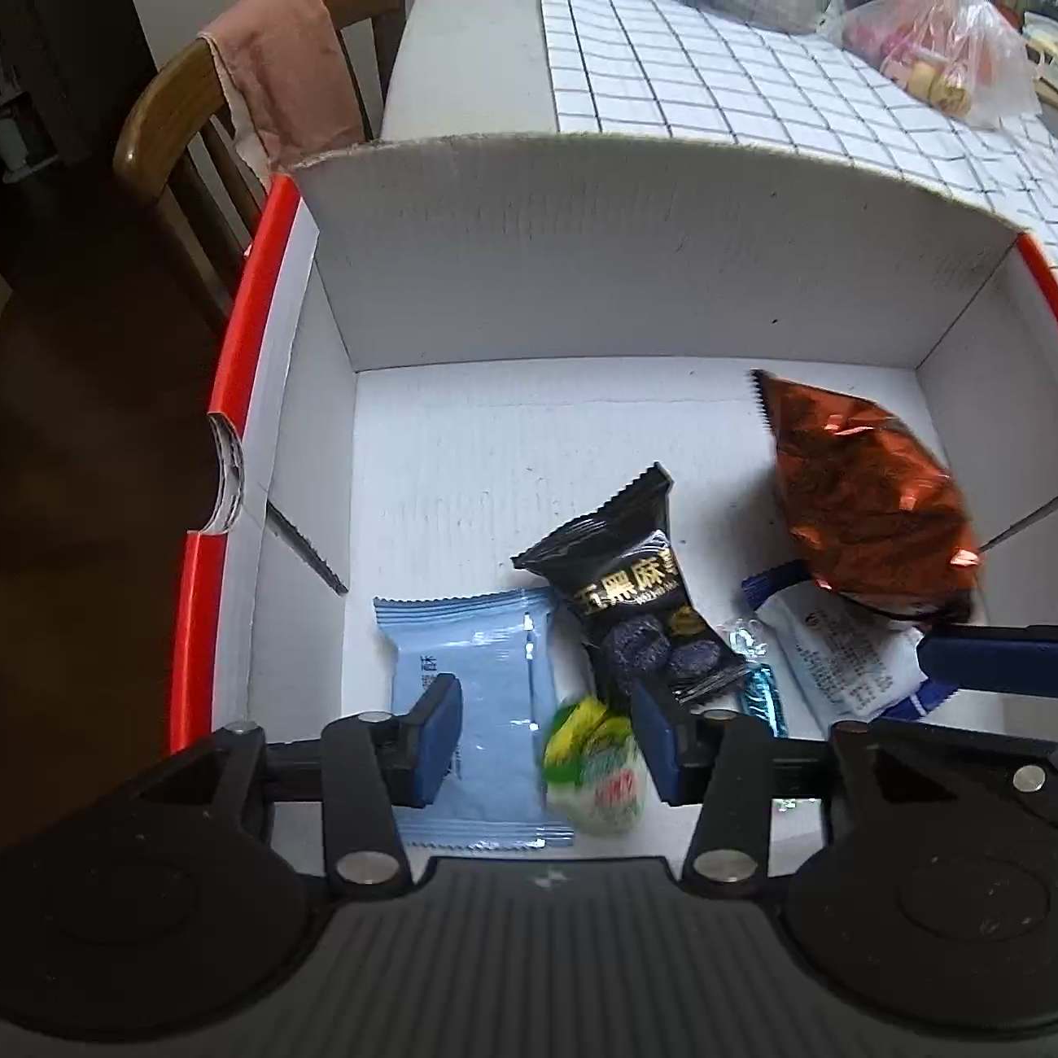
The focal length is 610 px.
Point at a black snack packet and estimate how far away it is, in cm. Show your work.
Pixel: (610, 563)
Edge pixels: (588, 514), (707, 696)
Apparent size = √((707 - 588)² + (696 - 514)²) = 217 px
True size ≈ 7.1 cm
Depth = focal length × true size / apparent size = 610 × 7.1 / 217 = 20.0 cm
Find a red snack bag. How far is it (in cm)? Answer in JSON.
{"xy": [877, 516], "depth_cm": 15.1}
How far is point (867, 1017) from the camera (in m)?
0.034
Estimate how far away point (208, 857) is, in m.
0.054
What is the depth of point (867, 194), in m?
0.166
